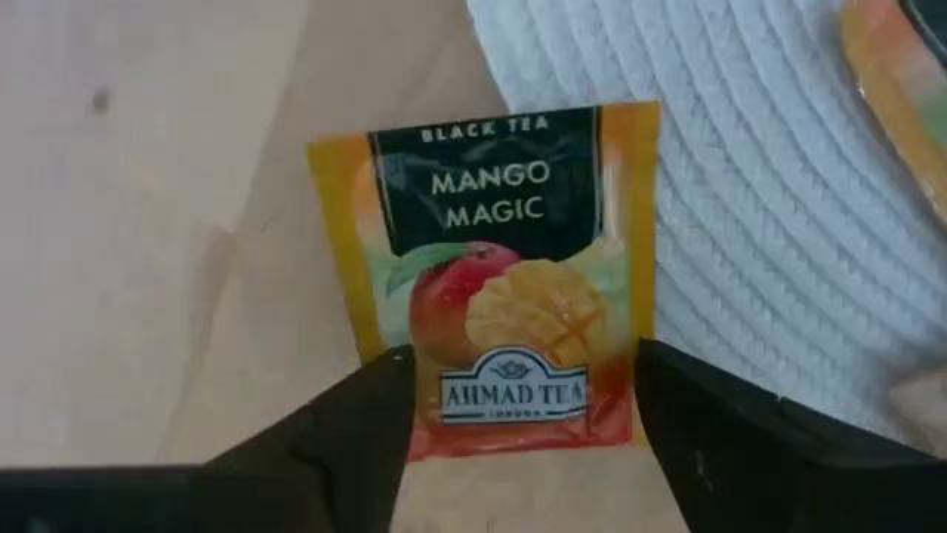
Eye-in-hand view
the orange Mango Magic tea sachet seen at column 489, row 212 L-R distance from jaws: Left: 0.008 m.
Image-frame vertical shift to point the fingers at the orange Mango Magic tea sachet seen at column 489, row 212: Up.
